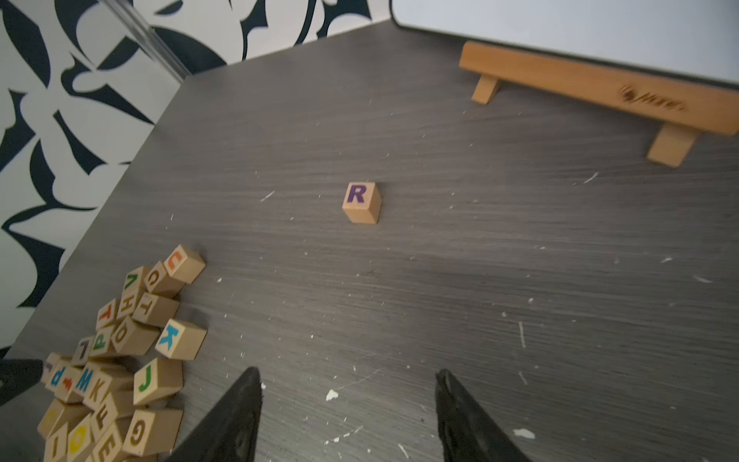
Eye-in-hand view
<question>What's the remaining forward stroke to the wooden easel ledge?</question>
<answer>13.8 cm</answer>
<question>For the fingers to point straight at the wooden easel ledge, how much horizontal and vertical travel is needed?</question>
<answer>Right by 18.8 cm, up by 8.8 cm</answer>
